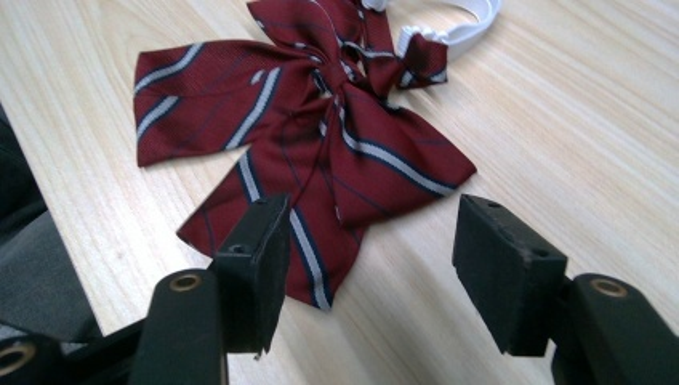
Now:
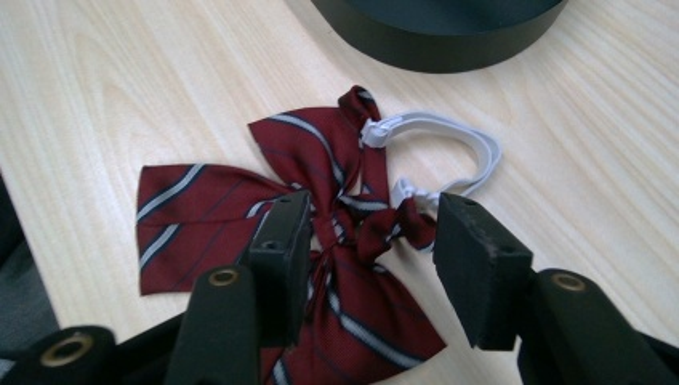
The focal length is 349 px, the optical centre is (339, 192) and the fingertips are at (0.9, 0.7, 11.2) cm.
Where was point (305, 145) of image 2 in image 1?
[305, 9]
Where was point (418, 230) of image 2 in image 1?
[428, 53]
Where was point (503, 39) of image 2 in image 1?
out of view
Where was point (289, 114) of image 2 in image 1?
out of view
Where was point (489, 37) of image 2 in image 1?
out of view
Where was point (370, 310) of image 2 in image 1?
[390, 135]
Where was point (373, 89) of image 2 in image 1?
out of view
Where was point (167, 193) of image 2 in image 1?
[165, 71]
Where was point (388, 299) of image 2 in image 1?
[407, 136]
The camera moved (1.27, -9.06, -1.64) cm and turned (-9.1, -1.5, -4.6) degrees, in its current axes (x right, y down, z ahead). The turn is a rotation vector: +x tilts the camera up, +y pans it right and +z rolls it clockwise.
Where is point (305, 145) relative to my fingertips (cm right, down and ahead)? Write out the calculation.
Match in image 1: (305, 9)
Lens distortion: small
Corrected for the turn = (305, 9) rotated by (9.1, 1.5, 4.6) degrees = (330, -70)
Parallax in y = -70 - 145 = -215 px
Pixels from centre = -70 - 192 = -262 px
Depth = (focal length · move down - pixels from centre · move ahead) / parallax = (349 · (-9.06) - (-262) · (-1.64)) / (-215) = (-3161.94 - 429.68) / (-215) = -3591.62 / (-215) = 16.7 cm
Right of the camera = (x - centre x) · depth / focal length = (305 - 339) · 16.7 / 349 = -1.6 cm
Down from the camera = (y - centre y) · depth / focal length = (145 - 192) · 16.7 / 349 = -2.2 cm
Offset = (right, down, depth) - fingertips = (-1.6, -2.2, 16.7) - (0.9, 0.7, 11.2) = (-2.5, -2.9, 5.5) cm
If I closed now, would that point be between the fingertips? no
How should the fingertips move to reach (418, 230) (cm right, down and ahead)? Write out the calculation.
Match in image 1: (428, 53)
Lens distortion: small
Corrected for the turn = (428, 53) rotated by (9.1, 1.5, 4.6) degrees = (460, -9)
Parallax in y = -9 - 230 = -239 px
Pixels from centre = -9 - 192 = -201 px
Depth = (focal length · move down - pixels from centre · move ahead) / parallax = (349 · (-9.06) - (-201) · (-1.64)) / (-239) = (-3161.94 - 329.64) / (-239) = -3491.58 / (-239) = 14.6 cm
Right of the camera = (x - centre x) · depth / focal length = (418 - 339) · 14.6 / 349 = 3.3 cm
Down from the camera = (y - centre y) · depth / focal length = (230 - 192) · 14.6 / 349 = 1.6 cm
Offset = (right, down, depth) - fingertips = (3.3, 1.6, 14.6) - (0.9, 0.7, 11.2) = (2.4, 0.9, 3.4) cm
If I closed now, would that point be between the fingertips? no
